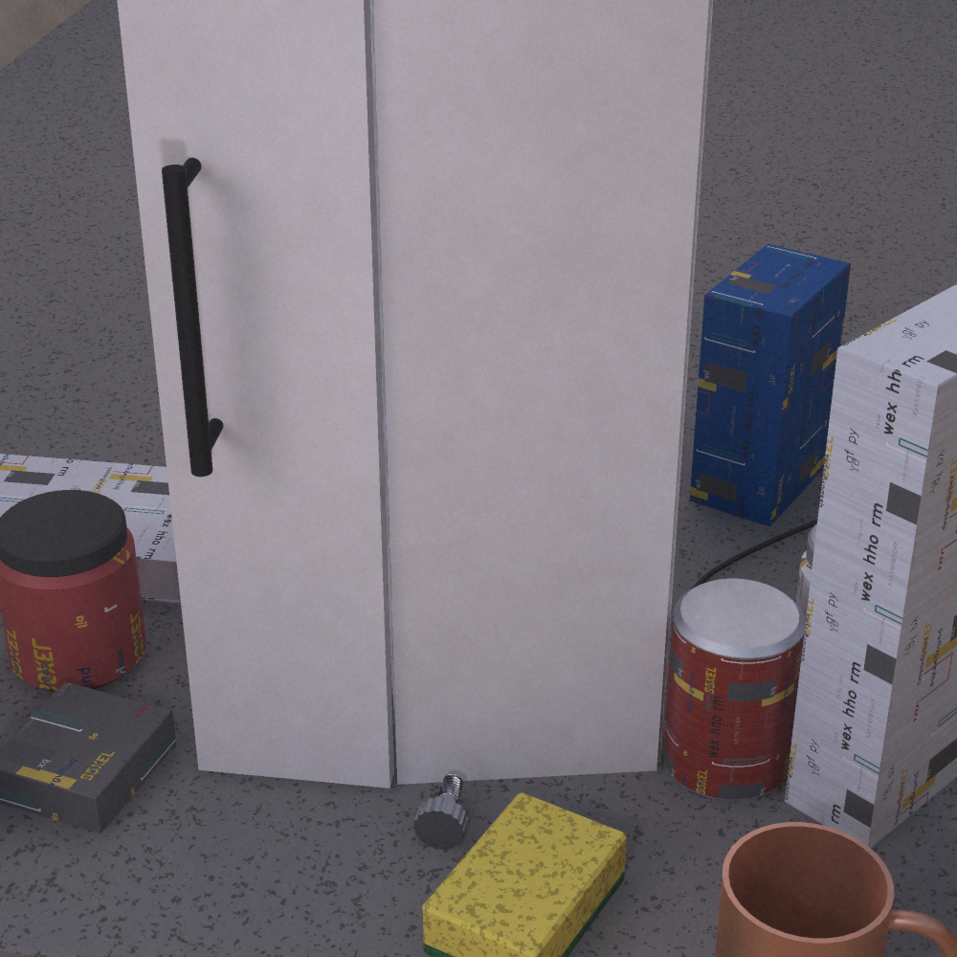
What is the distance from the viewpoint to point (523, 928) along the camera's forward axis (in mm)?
898

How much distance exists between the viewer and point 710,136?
1941mm

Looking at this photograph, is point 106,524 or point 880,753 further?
point 106,524

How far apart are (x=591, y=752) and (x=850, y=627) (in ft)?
0.602

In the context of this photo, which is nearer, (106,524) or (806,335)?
(106,524)

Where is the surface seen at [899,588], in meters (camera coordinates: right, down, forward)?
(0.212, 0.055, 0.904)

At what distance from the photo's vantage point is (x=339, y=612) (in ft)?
3.193

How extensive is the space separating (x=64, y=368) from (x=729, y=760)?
2.368 feet

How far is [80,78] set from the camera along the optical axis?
6.895 ft

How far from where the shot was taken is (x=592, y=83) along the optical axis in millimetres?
830

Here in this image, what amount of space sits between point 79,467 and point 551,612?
447 millimetres

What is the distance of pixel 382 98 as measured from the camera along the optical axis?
0.826 meters

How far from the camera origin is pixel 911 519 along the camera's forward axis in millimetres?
881

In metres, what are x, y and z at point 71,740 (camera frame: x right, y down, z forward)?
(-0.235, 0.151, 1.033)

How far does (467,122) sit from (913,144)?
1201mm

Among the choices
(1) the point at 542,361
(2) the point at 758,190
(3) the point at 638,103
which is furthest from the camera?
(2) the point at 758,190

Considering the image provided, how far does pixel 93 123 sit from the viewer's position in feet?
6.475

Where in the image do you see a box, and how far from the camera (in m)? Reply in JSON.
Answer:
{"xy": [83, 756], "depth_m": 1.021}

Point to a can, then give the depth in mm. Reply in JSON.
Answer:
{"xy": [732, 688], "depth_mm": 982}
